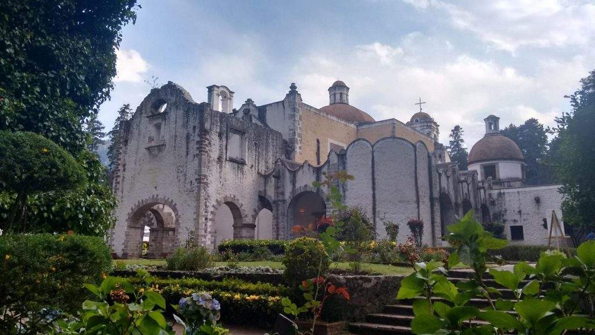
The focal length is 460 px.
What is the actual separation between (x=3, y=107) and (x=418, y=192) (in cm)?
1399

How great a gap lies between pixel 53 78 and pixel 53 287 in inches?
264

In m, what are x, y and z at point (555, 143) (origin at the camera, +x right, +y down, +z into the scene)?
(7.32, -0.68, 12.92)

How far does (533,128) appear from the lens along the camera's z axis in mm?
42656

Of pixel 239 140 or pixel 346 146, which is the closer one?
pixel 239 140

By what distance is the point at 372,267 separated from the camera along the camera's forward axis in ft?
34.1

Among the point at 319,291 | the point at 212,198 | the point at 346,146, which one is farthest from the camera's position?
the point at 346,146

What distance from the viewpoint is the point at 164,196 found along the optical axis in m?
18.9

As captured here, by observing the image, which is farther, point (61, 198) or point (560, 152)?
point (560, 152)

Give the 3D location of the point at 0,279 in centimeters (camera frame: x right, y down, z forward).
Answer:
(-287, 108, 440)

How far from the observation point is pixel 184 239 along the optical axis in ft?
57.6

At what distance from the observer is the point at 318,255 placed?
764cm

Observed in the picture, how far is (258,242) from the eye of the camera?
1602 cm

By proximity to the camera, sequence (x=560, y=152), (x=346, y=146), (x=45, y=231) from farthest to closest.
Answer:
(x=346, y=146)
(x=560, y=152)
(x=45, y=231)

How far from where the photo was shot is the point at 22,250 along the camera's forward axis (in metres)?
4.75

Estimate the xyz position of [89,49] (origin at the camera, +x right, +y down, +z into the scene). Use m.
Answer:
(-4.90, -2.78, 10.73)

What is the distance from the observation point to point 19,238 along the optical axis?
198 inches

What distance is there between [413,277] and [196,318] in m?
1.10

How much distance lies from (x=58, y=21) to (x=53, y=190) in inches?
208

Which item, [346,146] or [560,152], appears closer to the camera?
[560,152]

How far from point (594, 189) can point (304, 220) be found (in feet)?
43.7

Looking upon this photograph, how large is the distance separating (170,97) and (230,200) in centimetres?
514

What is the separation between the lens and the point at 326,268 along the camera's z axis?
7.64 meters
